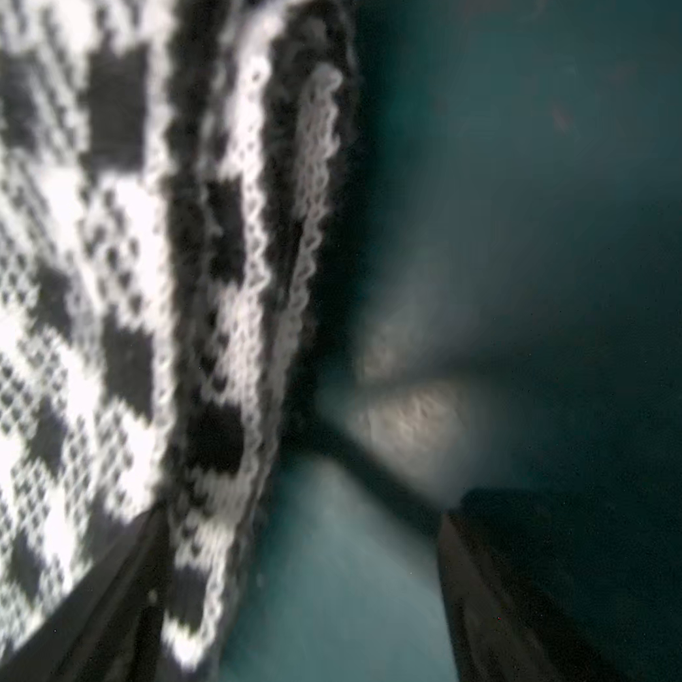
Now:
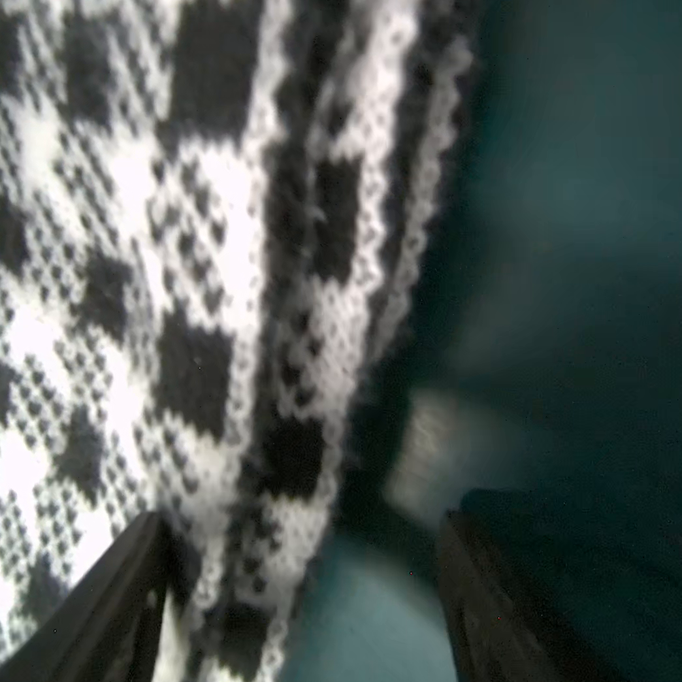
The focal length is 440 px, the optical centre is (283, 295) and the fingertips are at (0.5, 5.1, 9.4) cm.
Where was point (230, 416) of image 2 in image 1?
[156, 402]
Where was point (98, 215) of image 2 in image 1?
[39, 230]
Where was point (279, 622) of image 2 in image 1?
[215, 579]
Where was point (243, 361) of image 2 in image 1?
[162, 355]
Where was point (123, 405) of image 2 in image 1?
[81, 394]
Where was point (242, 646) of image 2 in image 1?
[187, 601]
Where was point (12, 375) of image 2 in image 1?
out of view
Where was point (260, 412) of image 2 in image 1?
[181, 398]
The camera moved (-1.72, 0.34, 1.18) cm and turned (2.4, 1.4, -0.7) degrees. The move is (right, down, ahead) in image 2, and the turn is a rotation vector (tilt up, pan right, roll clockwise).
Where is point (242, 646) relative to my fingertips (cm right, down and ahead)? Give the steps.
Same point in image 1: (187, 601)
Lens distortion: small
Without the rotation = (187, 601) rotated by (-2.4, -1.4, 0.7) degrees = (169, 630)
Shift in x = 169 - 242 = -73 px
Pixels from centre = 169 - 283 = -114 px
Depth = (focal length * move right - pixels from centre * move ahead) / shift = (440 * (-1.72) - (-114) * 1.18) / (-73) = (-756.8 - (-134.52)) / (-73) = -622.28 / (-73) = 8.5 cm
Right of the camera ≈ -0.8 cm
Down from the camera ≈ 6.4 cm
Offset = (right, down, depth) - fingertips = (-0.8, 6.4, 8.5) - (0.5, 5.1, 9.4) = (-1.3, 1.3, -0.9) cm
Would the fingertips close on that exact spot? yes
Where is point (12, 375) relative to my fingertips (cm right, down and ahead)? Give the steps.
Same point in image 1: out of view, so can't triangulate
Estimated depth ≈ 12.6 cm
Right of the camera = (x - centre x) * depth / focal length = (12 - 283) * 12.6 / 440 = -7.8 cm
Down from the camera = (y - centre y) * depth / focal length = (375 - 295) * 12.6 / 440 = 2.3 cm
Offset = (right, down, depth) - fingertips = (-7.8, 2.3, 12.6) - (0.5, 5.1, 9.4) = (-8.3, -2.8, 3.2) cm
Would the fingertips close on that exact spot? no
